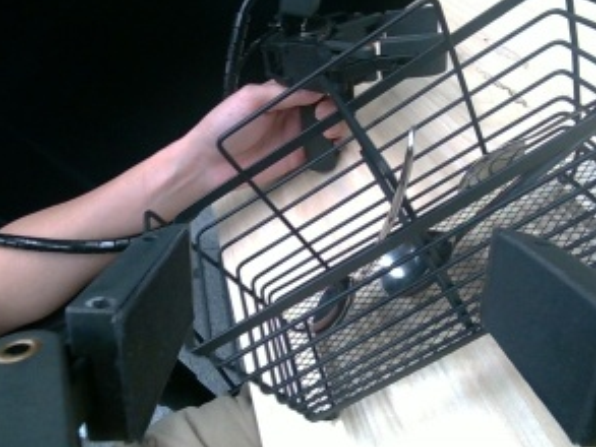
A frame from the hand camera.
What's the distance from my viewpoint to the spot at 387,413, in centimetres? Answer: ~24.5cm.
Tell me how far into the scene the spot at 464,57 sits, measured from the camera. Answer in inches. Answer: ~14.5in.
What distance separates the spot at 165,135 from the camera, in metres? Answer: ~1.203m.
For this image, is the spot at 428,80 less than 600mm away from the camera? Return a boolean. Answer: True
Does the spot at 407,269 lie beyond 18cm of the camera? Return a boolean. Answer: True
